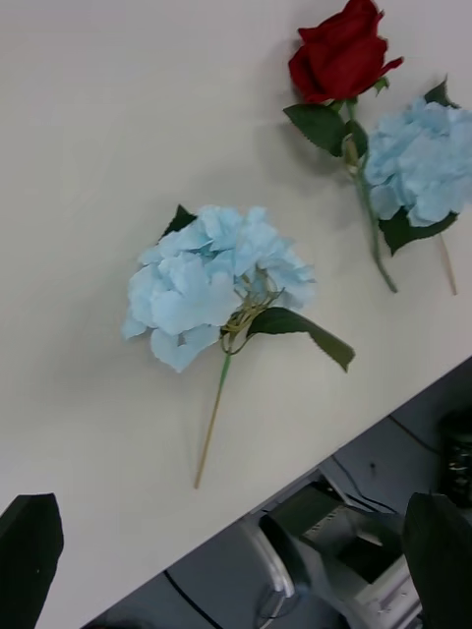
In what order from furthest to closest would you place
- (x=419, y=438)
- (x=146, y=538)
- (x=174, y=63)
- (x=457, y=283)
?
(x=419, y=438)
(x=457, y=283)
(x=146, y=538)
(x=174, y=63)

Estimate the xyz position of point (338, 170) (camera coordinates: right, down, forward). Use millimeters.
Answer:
(111, -152, 405)

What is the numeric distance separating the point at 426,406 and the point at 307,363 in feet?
6.180

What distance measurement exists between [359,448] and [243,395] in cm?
162.8

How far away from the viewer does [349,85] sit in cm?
32.1

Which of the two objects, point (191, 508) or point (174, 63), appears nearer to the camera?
point (174, 63)

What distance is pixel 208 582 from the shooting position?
1385 millimetres

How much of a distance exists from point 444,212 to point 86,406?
38.8 centimetres

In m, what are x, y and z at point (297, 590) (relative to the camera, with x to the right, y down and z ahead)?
(0.107, 0.463, 0.640)

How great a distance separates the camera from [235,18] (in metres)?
0.314

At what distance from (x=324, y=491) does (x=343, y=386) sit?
0.328m

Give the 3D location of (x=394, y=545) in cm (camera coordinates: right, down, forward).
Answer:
(23.5, 33.9, 55.8)

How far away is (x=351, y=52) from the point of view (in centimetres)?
30.0

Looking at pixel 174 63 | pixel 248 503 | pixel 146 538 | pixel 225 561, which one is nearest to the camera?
pixel 174 63

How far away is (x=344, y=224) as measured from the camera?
426 millimetres

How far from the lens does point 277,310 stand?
1.137 feet

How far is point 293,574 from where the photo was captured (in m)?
0.637

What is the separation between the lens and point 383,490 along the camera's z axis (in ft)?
6.565

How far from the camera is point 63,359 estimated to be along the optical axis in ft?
1.011

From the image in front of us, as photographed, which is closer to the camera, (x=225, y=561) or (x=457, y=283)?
(x=457, y=283)

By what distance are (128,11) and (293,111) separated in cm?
14.5

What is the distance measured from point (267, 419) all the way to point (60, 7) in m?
0.401

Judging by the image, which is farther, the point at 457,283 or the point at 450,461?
the point at 450,461
